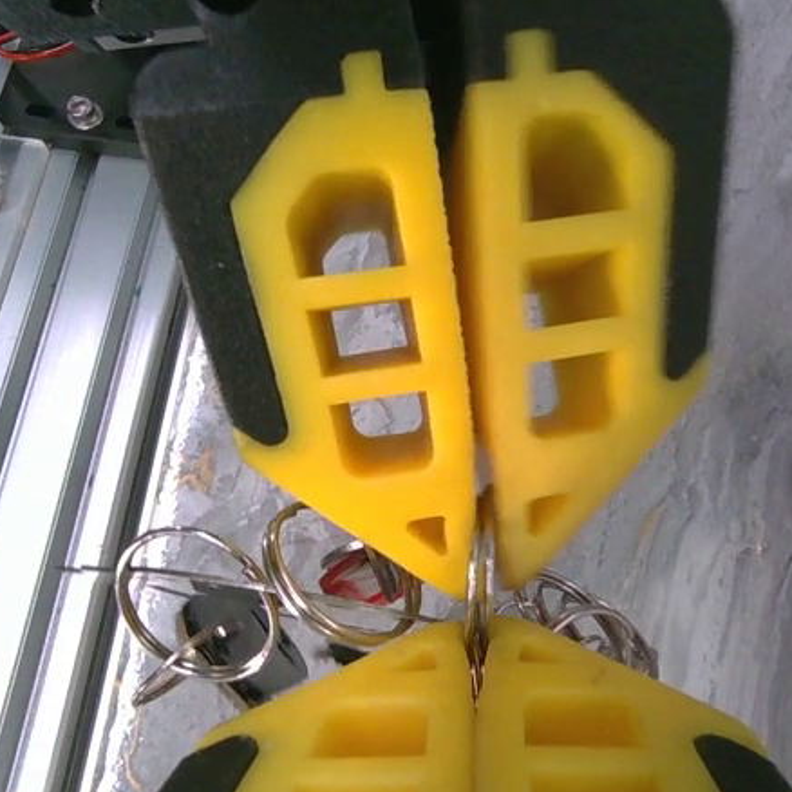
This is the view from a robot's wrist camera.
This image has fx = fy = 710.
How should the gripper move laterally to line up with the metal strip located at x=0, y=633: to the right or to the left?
left
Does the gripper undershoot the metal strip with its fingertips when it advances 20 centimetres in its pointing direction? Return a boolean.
false
